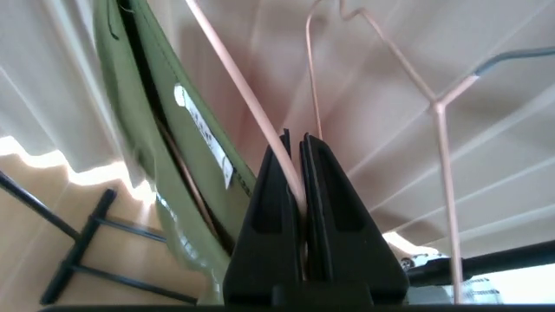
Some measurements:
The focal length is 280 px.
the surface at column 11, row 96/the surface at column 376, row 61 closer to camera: the surface at column 376, row 61
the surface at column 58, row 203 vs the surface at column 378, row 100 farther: the surface at column 58, row 203
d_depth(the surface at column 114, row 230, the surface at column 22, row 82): 15 inches
